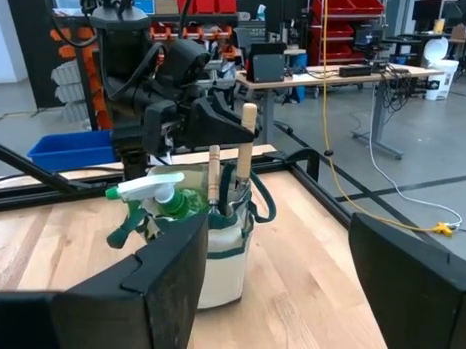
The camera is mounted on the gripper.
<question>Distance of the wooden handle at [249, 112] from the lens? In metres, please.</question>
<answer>0.380</answer>
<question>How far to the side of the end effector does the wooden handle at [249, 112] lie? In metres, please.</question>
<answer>left: 0.006</answer>
